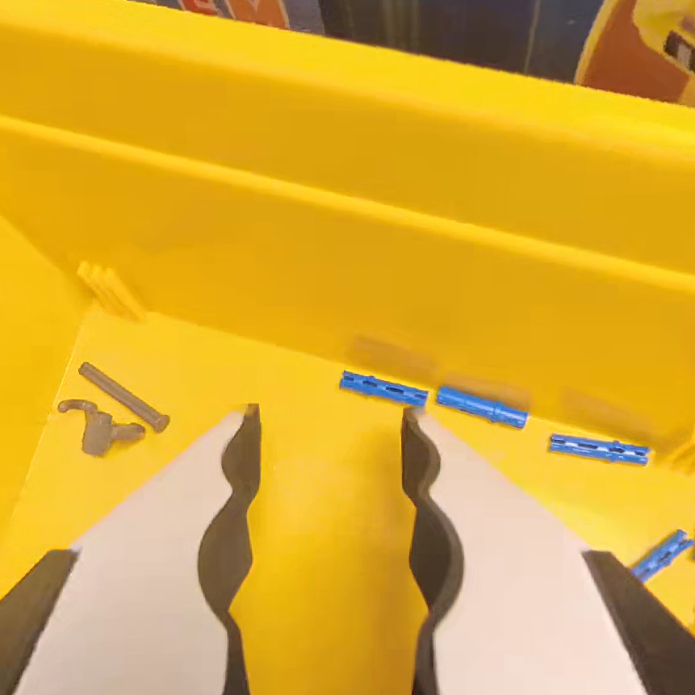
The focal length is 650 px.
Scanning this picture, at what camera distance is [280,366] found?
0.184 metres

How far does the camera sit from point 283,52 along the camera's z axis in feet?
0.303

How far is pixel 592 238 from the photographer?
100mm

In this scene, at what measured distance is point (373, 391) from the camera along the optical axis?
0.571 ft

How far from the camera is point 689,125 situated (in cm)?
8.1

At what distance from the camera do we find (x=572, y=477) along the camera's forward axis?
164mm
